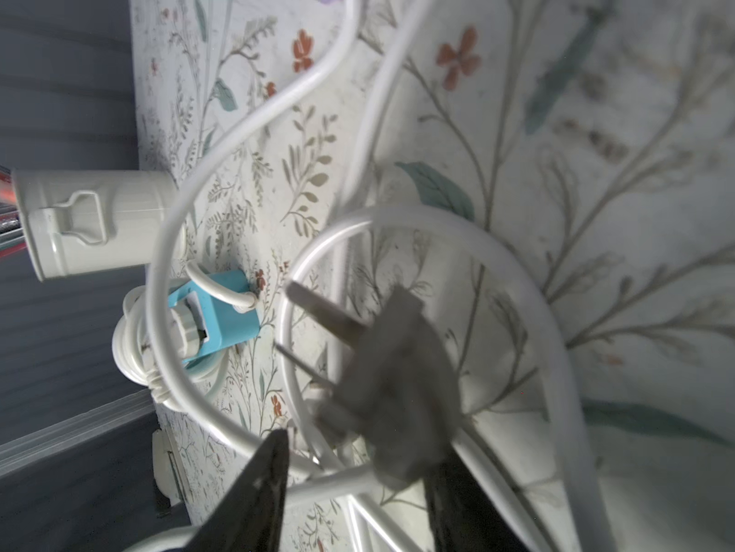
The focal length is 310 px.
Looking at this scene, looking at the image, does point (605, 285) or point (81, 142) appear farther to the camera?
point (81, 142)

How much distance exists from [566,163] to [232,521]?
0.103 m

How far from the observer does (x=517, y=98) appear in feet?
0.259

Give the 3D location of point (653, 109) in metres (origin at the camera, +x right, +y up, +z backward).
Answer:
(0.057, 0.031, -0.063)

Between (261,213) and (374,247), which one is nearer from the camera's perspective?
(374,247)

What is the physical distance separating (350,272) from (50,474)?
3.321ft

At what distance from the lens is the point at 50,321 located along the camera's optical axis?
532 mm

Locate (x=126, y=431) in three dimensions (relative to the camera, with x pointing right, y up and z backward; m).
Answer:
(-0.638, -0.383, -0.805)

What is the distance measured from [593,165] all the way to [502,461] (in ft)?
0.285

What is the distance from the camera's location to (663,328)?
6.9 centimetres

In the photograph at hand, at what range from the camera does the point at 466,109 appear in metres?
0.089

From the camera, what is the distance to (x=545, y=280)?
0.272ft

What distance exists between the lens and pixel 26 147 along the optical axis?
1.190ft

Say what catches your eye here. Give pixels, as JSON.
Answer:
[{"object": "grey plug", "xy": [399, 382]}]

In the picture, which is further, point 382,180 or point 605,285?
point 382,180

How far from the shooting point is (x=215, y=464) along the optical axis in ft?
1.380

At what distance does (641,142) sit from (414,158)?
0.058 meters

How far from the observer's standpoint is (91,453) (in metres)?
0.751
